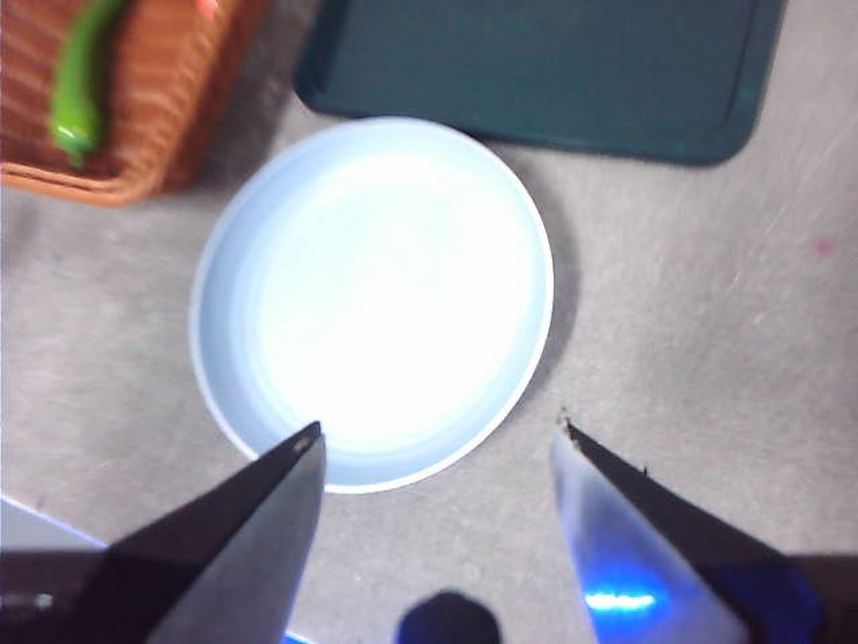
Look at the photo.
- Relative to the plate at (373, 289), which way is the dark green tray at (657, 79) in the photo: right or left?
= right
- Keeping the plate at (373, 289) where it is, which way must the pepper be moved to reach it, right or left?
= right
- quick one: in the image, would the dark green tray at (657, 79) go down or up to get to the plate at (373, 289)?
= down
